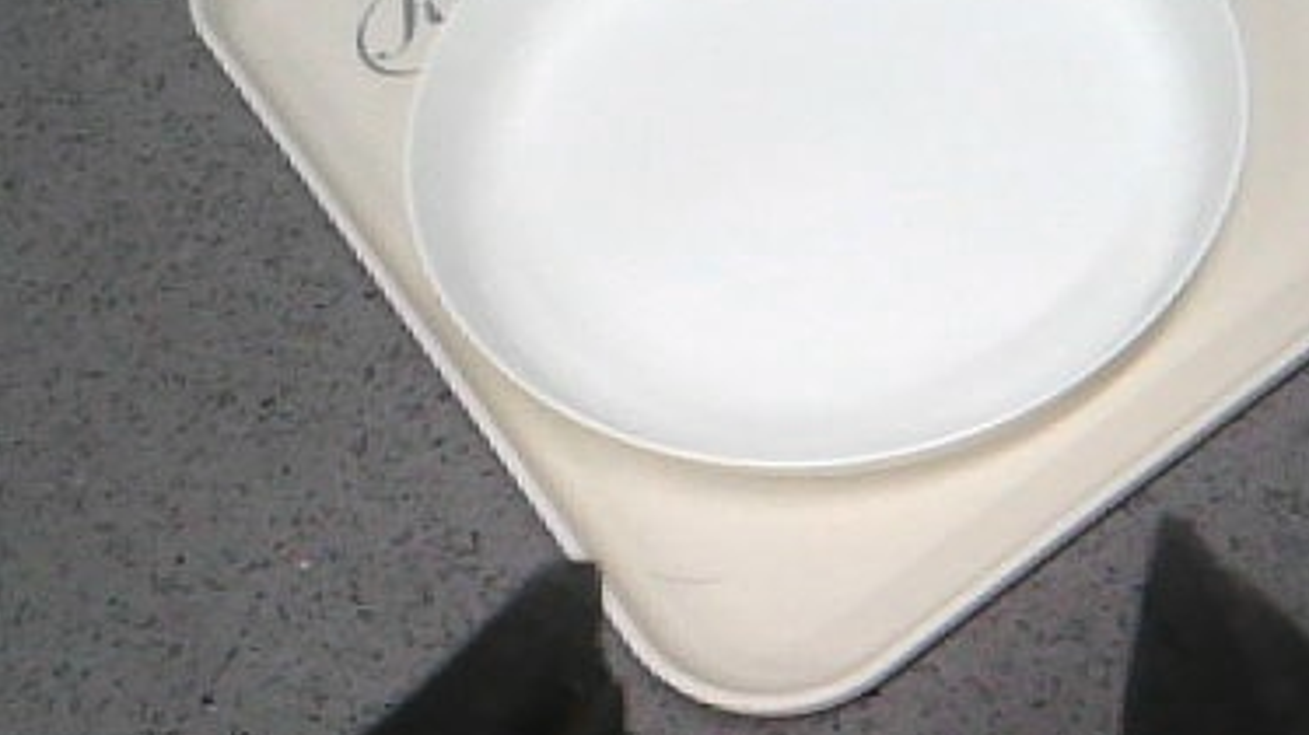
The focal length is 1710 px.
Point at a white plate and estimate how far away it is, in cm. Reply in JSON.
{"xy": [831, 138], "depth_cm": 38.8}
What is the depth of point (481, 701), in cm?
9.5
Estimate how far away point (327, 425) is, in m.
0.36
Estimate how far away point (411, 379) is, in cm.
36.8
